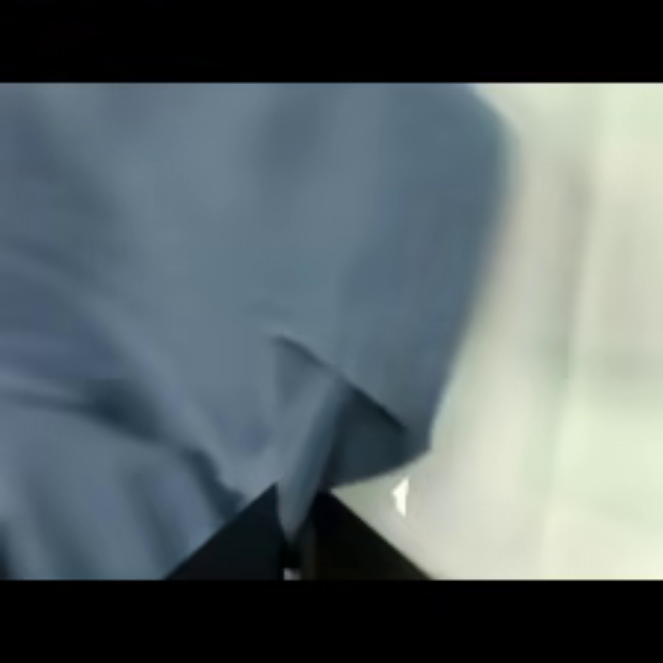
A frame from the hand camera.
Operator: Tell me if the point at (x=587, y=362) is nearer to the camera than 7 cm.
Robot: no
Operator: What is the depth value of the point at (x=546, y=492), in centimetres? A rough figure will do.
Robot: 16 cm
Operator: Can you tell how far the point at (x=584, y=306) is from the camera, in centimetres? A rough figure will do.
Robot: 13 cm
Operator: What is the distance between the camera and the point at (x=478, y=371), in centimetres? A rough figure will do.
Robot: 16 cm
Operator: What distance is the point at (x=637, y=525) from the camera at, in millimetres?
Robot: 151 mm
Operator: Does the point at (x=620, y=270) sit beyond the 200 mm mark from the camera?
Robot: no
